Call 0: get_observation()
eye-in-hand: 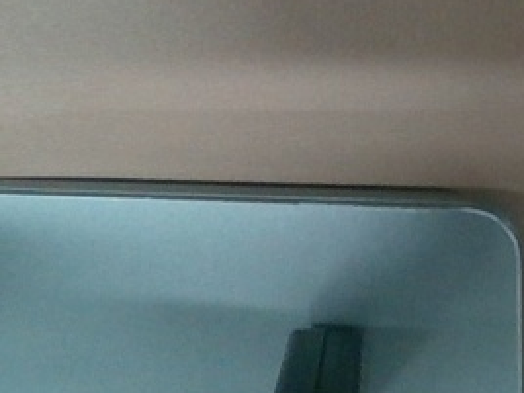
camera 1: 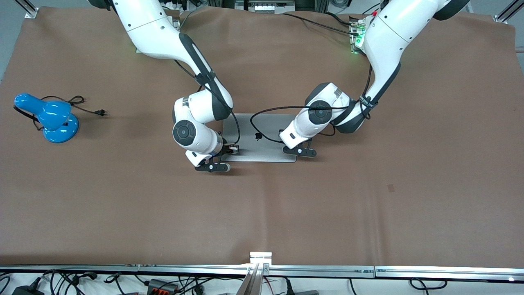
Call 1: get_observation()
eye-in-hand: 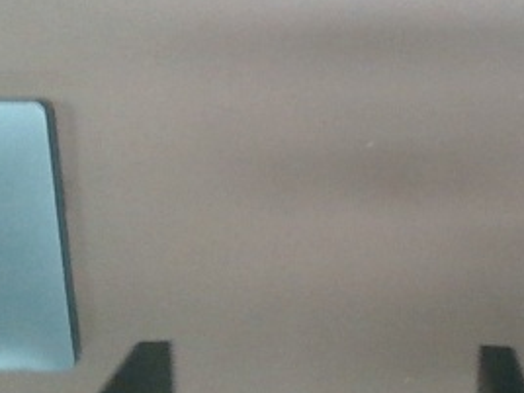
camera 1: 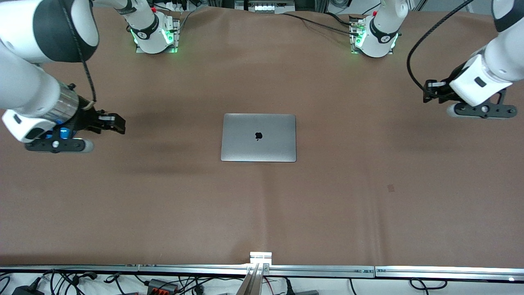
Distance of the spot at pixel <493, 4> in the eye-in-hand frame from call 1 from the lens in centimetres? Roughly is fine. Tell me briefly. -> It's about 49 cm away.
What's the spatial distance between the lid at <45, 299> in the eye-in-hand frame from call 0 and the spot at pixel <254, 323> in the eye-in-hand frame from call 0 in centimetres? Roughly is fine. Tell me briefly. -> Around 5 cm.
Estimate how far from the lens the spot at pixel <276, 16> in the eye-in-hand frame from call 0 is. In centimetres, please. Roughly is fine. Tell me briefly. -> Looks like 15 cm.
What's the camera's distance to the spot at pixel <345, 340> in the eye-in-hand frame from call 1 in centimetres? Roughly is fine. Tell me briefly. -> Around 59 cm.
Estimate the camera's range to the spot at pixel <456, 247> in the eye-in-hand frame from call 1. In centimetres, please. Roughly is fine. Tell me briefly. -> It's about 55 cm away.
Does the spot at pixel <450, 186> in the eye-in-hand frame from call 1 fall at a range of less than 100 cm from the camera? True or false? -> true
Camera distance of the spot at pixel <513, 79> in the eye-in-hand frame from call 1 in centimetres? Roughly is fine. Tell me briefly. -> Its depth is about 50 cm.
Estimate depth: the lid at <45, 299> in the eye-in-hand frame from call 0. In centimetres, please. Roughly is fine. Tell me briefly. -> It's roughly 19 cm from the lens.
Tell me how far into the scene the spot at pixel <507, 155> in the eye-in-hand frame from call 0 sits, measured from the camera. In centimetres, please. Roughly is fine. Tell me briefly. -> It's about 15 cm away.
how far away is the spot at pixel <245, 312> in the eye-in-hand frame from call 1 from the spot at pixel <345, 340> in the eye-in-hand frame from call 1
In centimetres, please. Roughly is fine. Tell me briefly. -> Around 8 cm.
